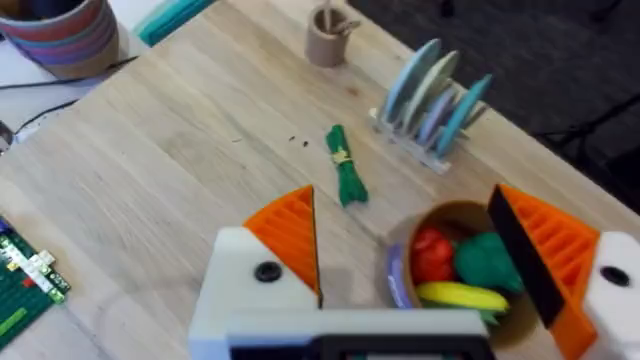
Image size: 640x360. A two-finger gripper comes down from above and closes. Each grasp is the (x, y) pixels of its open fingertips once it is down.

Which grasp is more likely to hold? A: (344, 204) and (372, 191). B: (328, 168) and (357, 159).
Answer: B

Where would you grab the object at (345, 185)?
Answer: [[325, 168], [359, 163]]

